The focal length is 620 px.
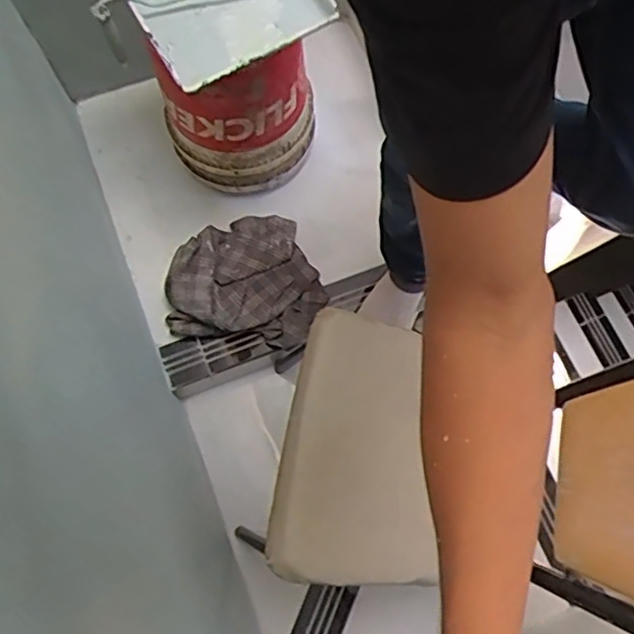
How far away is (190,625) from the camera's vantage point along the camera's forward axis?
1224 mm

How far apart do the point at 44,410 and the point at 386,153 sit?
2.621ft

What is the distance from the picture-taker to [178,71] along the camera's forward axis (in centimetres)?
98.8

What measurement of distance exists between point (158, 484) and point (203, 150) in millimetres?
702

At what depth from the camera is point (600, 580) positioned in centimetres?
75.3

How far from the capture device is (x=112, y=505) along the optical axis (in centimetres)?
123.7

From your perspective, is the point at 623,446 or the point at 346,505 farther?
the point at 346,505

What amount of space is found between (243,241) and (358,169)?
1.496 ft

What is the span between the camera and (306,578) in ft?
2.726

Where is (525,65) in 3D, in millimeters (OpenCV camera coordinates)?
(85, -103, 254)

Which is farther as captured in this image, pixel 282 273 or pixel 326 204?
pixel 326 204

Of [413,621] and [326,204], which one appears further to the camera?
[326,204]

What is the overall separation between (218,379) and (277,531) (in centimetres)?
57.1

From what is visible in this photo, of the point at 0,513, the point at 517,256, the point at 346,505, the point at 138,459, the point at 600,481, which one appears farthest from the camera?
the point at 138,459

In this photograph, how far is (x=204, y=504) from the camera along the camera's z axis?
1.360 m

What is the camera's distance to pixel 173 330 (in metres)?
1.321

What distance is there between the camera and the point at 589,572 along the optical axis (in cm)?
76.7

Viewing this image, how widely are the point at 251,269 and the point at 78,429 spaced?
47.8 cm

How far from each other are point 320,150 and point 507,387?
1230 millimetres

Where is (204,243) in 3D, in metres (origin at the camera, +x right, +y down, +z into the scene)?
(-0.241, -0.156, 1.330)

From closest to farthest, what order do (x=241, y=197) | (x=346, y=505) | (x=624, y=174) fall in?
(x=624, y=174)
(x=346, y=505)
(x=241, y=197)

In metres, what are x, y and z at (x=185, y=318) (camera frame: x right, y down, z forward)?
(-0.273, 0.003, 1.293)

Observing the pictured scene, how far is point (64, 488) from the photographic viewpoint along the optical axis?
1201mm
